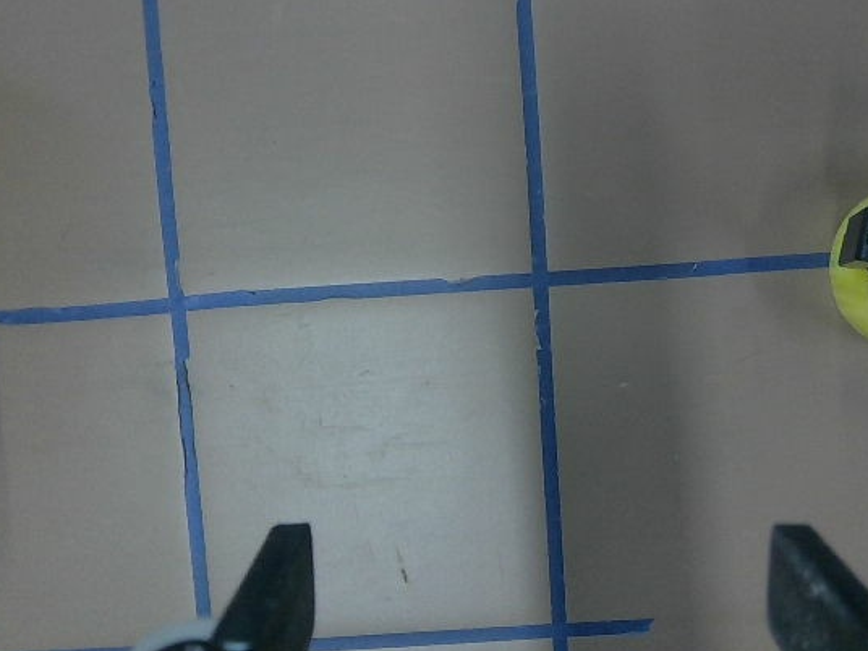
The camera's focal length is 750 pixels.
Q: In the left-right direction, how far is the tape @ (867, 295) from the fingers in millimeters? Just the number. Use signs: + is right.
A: 221
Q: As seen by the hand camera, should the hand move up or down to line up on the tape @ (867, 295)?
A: up
